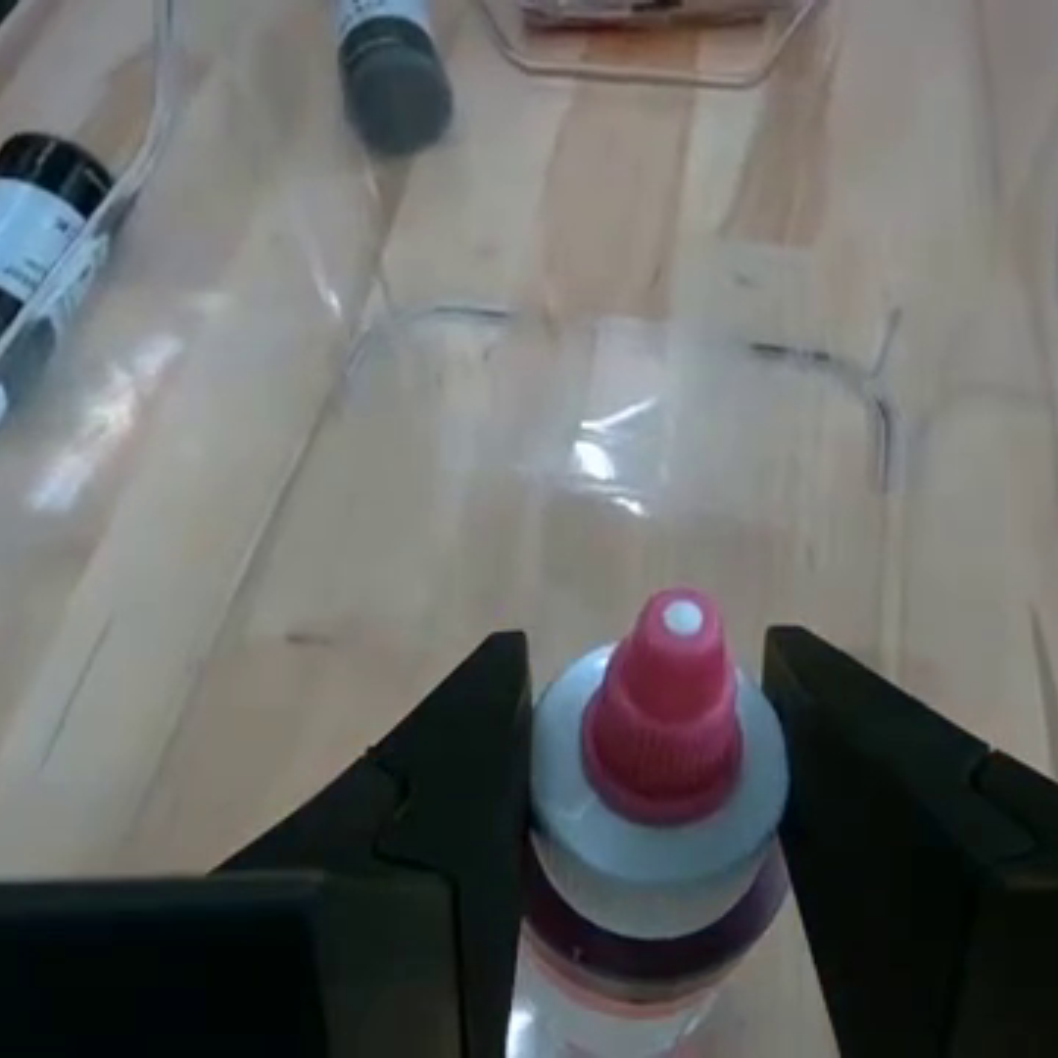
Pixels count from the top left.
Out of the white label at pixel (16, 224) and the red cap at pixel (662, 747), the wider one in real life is the white label.
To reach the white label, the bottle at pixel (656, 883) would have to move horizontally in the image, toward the left.
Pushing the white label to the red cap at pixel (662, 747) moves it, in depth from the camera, closer
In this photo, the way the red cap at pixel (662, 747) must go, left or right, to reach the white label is left.
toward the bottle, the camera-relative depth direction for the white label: closer
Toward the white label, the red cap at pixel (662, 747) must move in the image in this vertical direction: up.
